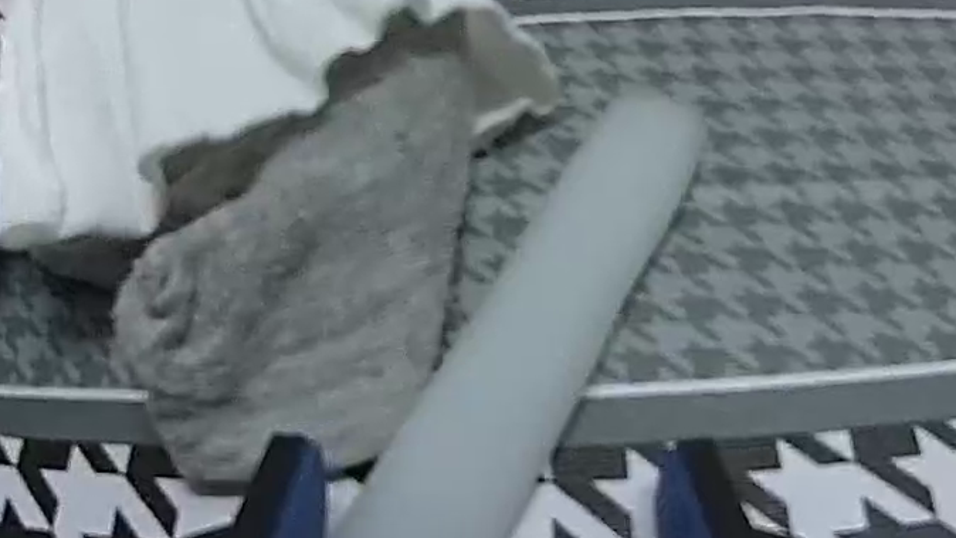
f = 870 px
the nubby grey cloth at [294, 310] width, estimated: 41 millimeters
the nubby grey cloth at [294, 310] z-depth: 134 millimeters
